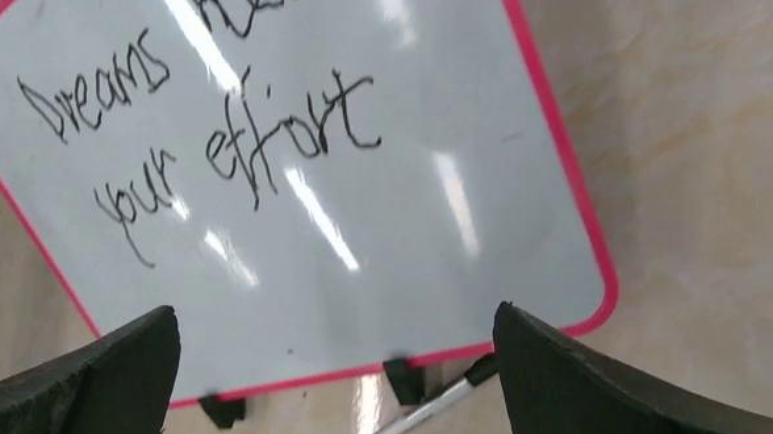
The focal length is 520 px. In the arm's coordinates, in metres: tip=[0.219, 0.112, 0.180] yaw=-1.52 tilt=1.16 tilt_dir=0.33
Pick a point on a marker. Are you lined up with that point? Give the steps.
Marker: pixel (485, 367)
Going straight down, the gripper lands at: (483, 333)
Gap right in the image ≈ -0.009 m
Gap up in the image ≈ -0.018 m
Image right, in the arm's axes = (cos(yaw), sin(yaw)) = (cos(-1.52), sin(-1.52)) = (0.051, -0.999)
Image up, in the arm's axes = (-sin(yaw), cos(yaw)) = (0.999, 0.051)
Move = gap right · image right + gap up · image up = -0.009 · (0.051, -0.999) + (-0.018) · (0.999, 0.051) = (-0.018, 0.008) m
Goal = tip + move = (0.219, 0.112) + (-0.018, 0.008) = (0.201, 0.120) m
Distance to move = √((-0.018)² + 0.008²) = 0.01970 m
Lined up (within 0.02 m)? 0.01970 < 0.02, so yes
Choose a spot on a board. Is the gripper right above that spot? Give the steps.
Board: pixel (283, 133)
Going straight down, the gripper lands at: (483, 333)
Gap right in the image ≈ -0.074 m
Gap up in the image ≈ 0.097 m
Image right, in the arm's axes = (cos(yaw), sin(yaw)) = (cos(-1.52), sin(-1.52)) = (0.051, -0.999)
Image up, in the arm's axes = (-sin(yaw), cos(yaw)) = (0.999, 0.051)
Move = gap right · image right + gap up · image up = -0.074 · (0.051, -0.999) + 0.097 · (0.999, 0.051) = (0.093, 0.079) m
Goal = tip + move = (0.219, 0.112) + (0.093, 0.079) = (0.312, 0.191) m
Distance to move = √(0.093² + 0.079²) = 0.122 m
Lined up (within 0.02 m)? 0.122 ≥ 0.02, so no
